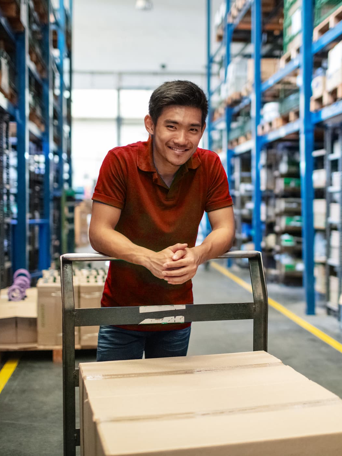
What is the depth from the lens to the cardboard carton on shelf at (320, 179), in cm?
810.2
